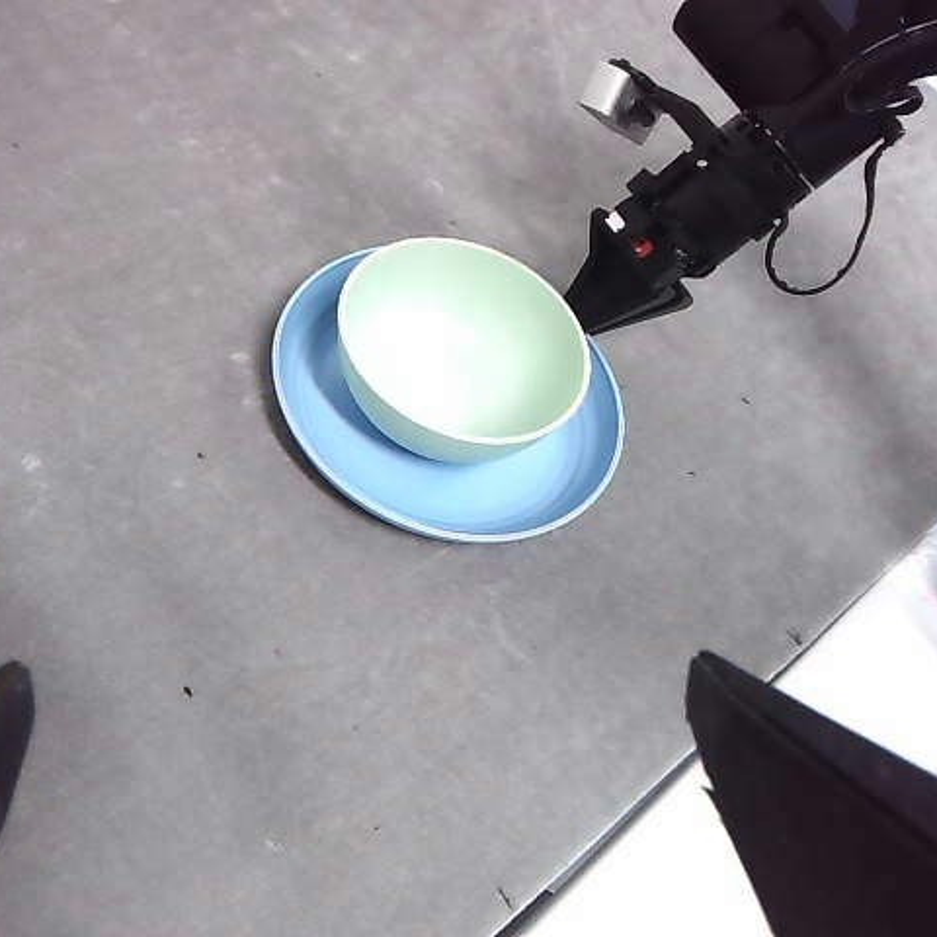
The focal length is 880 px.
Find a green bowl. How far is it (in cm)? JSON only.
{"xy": [463, 352], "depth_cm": 52.6}
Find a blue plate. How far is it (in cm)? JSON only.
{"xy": [520, 496], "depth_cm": 47.4}
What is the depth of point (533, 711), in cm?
41.8
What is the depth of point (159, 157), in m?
0.560
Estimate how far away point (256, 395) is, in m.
0.479
